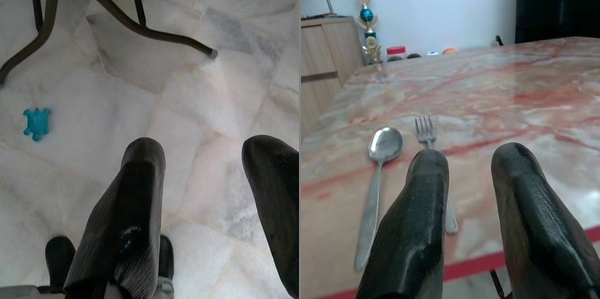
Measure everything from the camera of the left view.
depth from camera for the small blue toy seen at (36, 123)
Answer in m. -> 0.694m
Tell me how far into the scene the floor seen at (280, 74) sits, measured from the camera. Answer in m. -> 0.730m
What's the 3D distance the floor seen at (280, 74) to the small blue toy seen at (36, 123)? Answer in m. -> 0.717m
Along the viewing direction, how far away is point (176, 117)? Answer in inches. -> 27.7in
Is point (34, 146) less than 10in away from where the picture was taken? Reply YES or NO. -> NO
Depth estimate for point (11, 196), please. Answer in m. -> 0.682m
